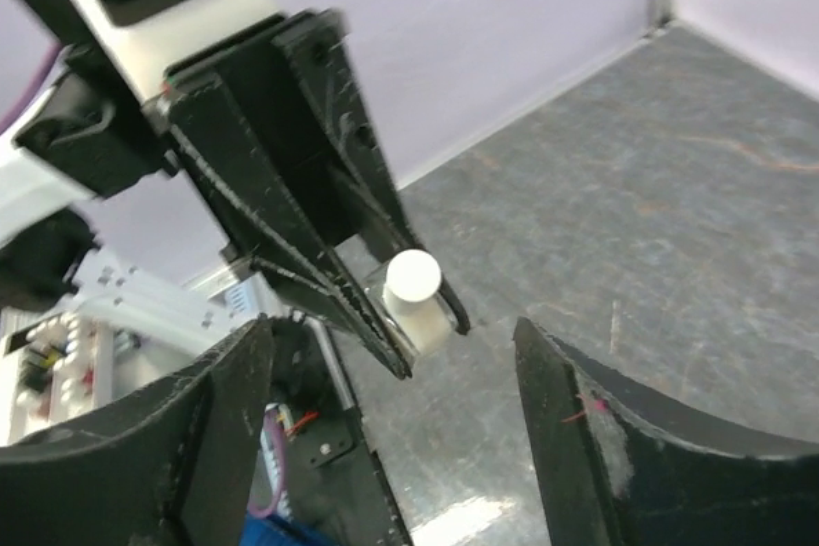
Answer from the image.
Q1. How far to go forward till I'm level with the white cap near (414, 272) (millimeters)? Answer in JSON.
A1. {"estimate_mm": 23}

